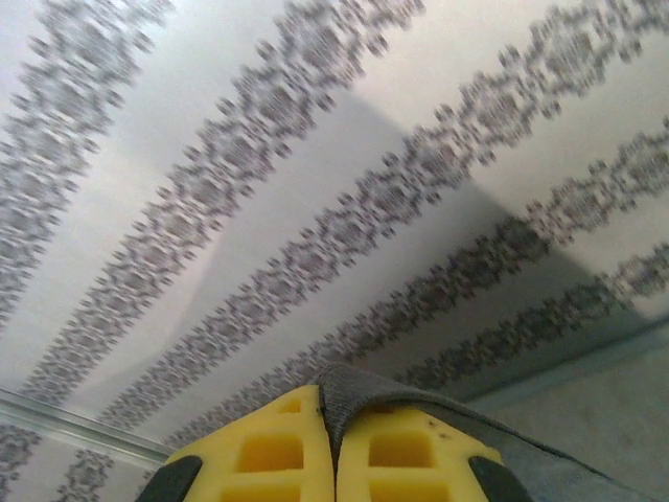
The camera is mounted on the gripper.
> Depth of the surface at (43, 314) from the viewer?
56.1 centimeters
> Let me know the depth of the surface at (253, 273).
47.7 centimeters
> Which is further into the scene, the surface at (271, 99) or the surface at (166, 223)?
The surface at (166, 223)
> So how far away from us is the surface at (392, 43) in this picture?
30.1 centimeters
